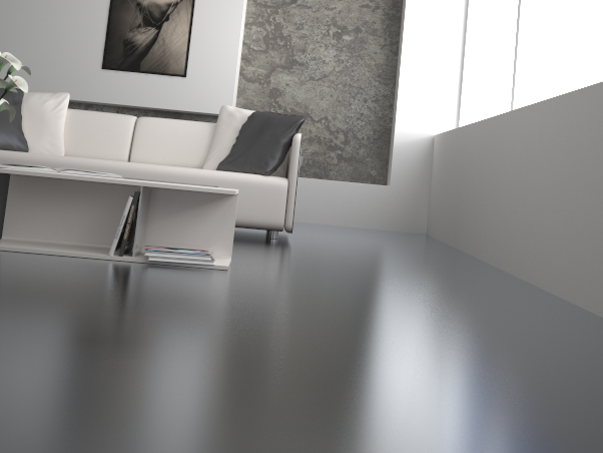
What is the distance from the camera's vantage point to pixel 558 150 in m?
3.87

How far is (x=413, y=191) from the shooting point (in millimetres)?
7799

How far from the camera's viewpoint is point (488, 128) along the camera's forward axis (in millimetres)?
5427

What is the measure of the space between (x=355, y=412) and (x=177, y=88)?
6449 mm

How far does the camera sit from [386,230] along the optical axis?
25.7ft

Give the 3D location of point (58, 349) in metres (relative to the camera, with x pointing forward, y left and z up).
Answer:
(1.90, 0.50, -0.24)

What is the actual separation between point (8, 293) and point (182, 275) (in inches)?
33.7

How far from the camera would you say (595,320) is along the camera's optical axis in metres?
3.12

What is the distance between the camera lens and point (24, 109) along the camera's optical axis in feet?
19.2

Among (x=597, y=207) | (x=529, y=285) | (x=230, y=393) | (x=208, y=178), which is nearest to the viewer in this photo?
(x=230, y=393)

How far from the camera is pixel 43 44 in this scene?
7.74 meters

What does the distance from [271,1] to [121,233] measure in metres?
4.87

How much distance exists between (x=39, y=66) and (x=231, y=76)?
5.54 feet

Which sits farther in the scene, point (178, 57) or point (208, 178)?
point (178, 57)

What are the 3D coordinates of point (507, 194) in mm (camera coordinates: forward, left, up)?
(4802, -1122, 170)

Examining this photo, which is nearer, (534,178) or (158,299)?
(158,299)

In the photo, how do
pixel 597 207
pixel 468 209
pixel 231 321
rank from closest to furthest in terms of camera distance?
1. pixel 231 321
2. pixel 597 207
3. pixel 468 209

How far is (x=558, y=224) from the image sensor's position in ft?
12.5

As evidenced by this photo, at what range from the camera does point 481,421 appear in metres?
1.62

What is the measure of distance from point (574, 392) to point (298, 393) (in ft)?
2.05

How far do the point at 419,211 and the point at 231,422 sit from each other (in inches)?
254

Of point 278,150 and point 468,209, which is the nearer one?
point 278,150

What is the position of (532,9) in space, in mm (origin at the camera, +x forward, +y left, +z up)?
(5638, -1528, 1420)
